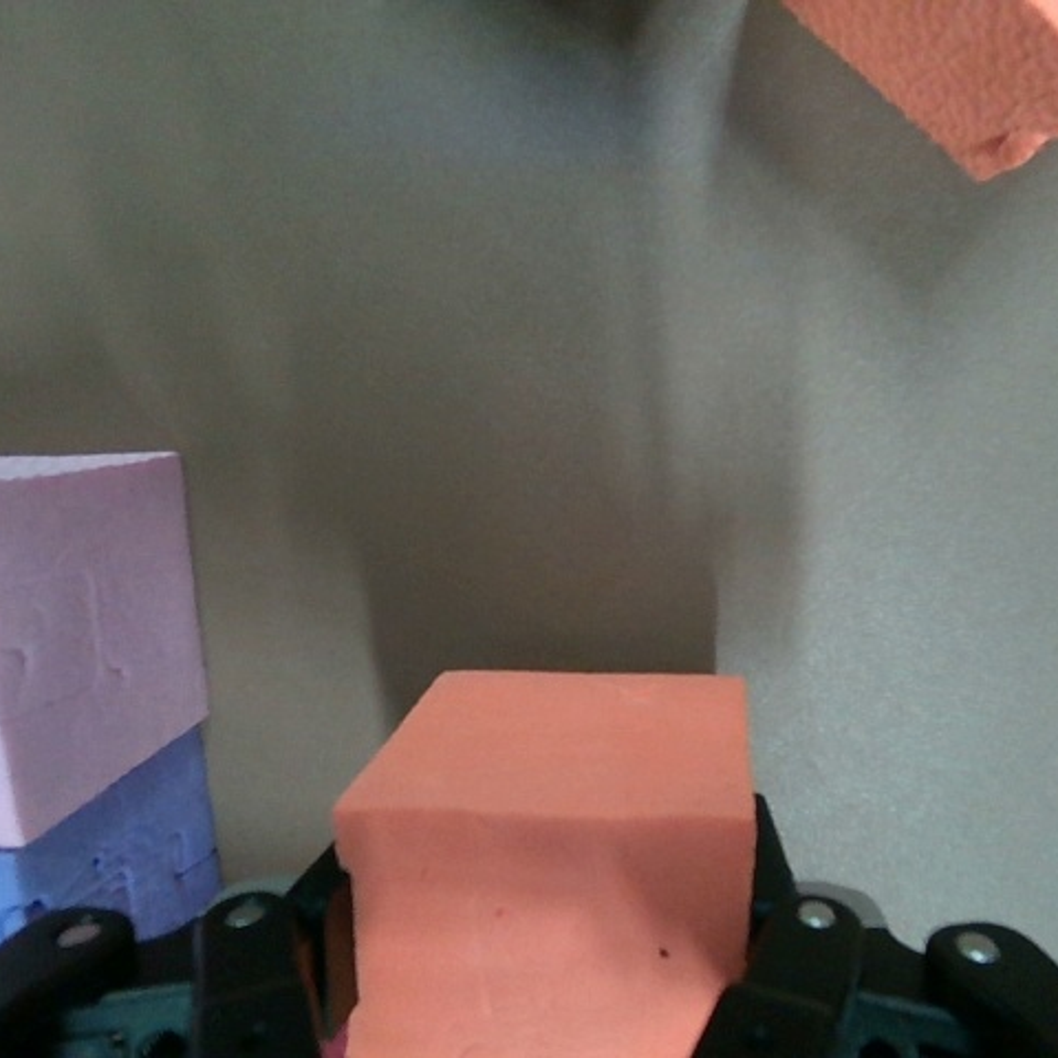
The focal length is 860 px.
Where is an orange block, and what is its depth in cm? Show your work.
Location: (549, 832)
Edges: (347, 865), (752, 865)
Apparent size = 752 − 347 = 405 px
Real size ≈ 5.7 cm
Depth = focal length × real size / apparent size = 860 × 5.7 / 405 = 12.1 cm
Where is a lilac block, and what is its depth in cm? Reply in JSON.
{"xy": [54, 622], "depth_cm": 15.1}
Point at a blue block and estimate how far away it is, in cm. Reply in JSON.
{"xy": [137, 854], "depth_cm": 17.7}
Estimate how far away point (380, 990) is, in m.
0.122
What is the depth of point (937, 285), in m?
0.171
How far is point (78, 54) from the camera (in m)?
0.173
